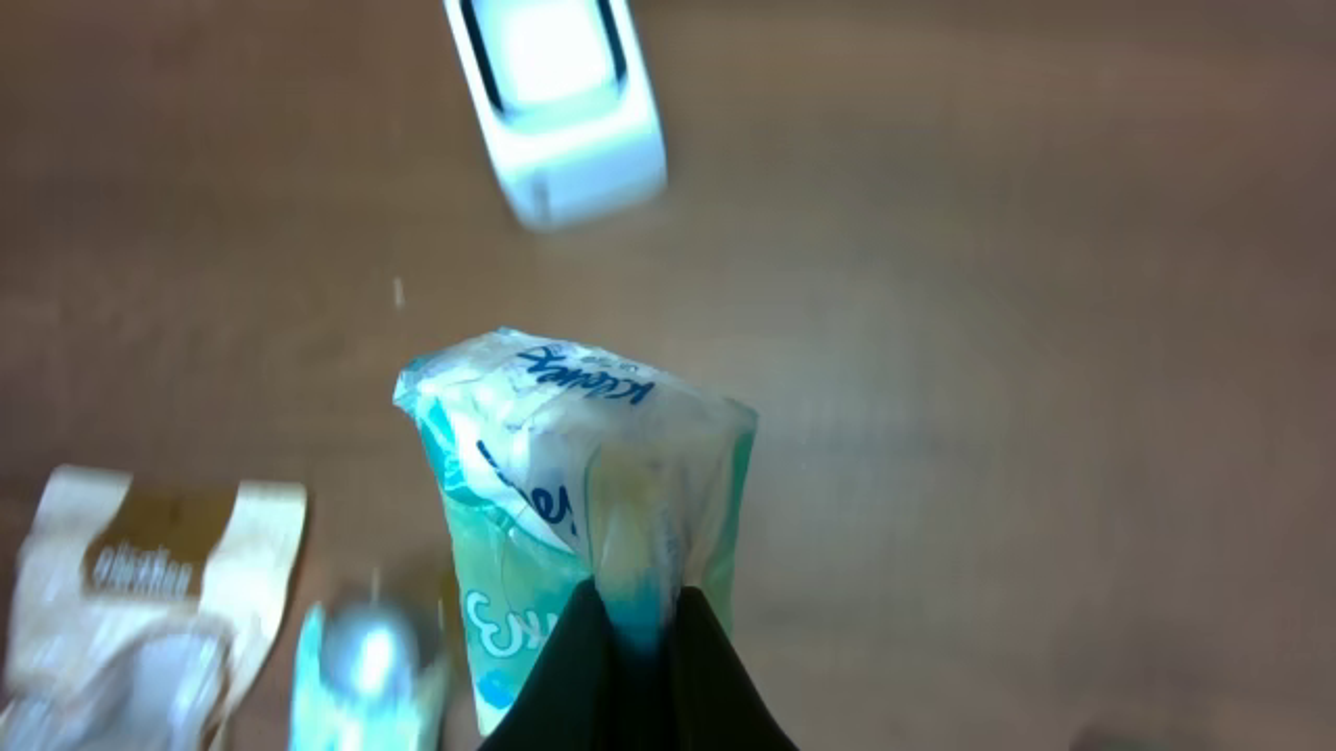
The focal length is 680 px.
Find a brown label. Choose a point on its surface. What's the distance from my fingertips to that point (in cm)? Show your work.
Where the fingertips would meet: pixel (660, 620), depth ≈ 9.5 cm
Brown label: pixel (147, 560), depth ≈ 36.1 cm
Ahead = object depth - fingertip depth = 36.1 - 9.5 = 26.6 cm
Right of the fingertips ≈ -27.7 cm
Down from the fingertips ≈ 6.7 cm
Total distance = √(ahead² + right² + down²) = √(26.6² + (-27.7)² + 6.7²) = 39.0 cm
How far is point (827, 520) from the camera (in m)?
0.350
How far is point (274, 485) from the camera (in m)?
0.382
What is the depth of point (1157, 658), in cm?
32.2
